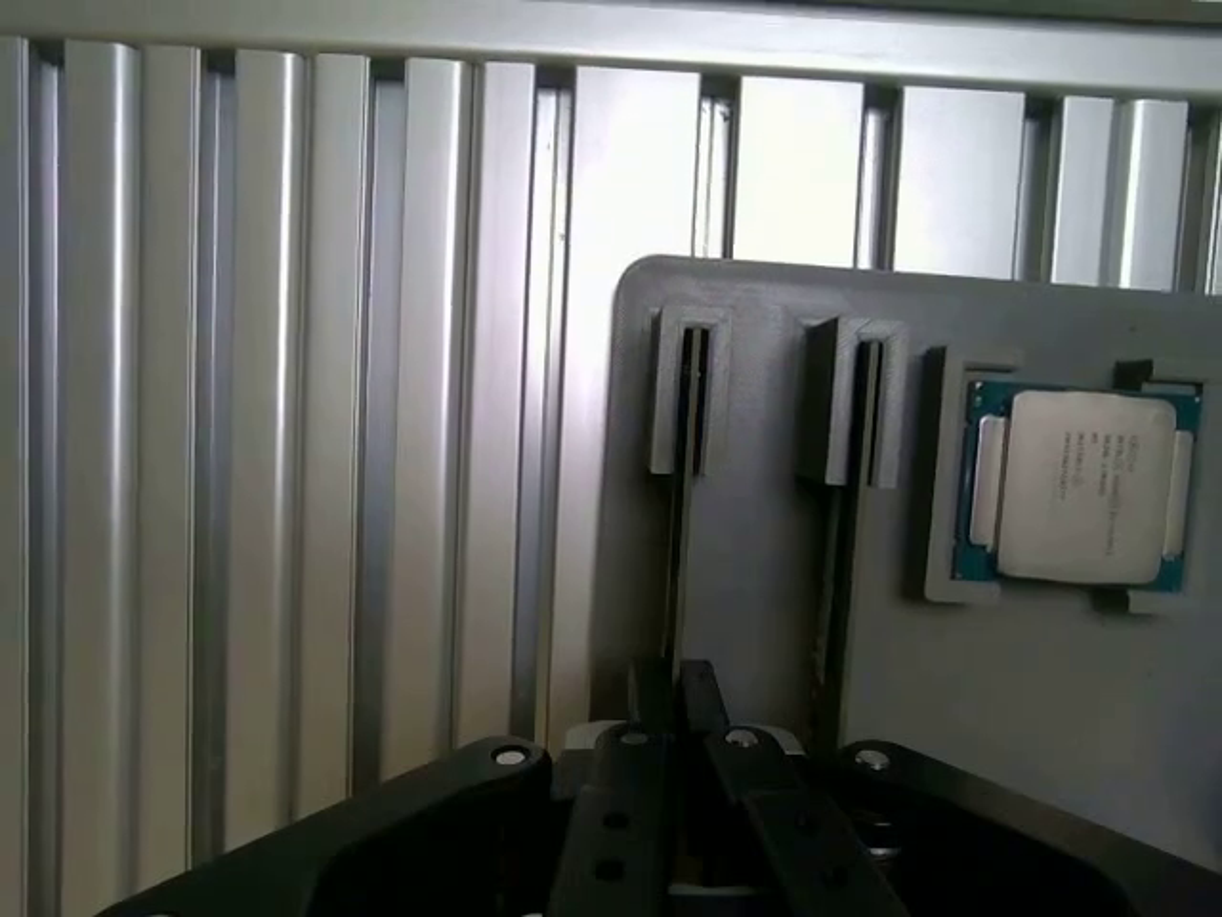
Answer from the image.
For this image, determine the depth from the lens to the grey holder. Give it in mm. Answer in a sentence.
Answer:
Its depth is about 179mm.
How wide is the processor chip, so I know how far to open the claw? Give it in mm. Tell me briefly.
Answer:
50mm
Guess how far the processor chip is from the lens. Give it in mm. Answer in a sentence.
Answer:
It's roughly 164mm from the lens.
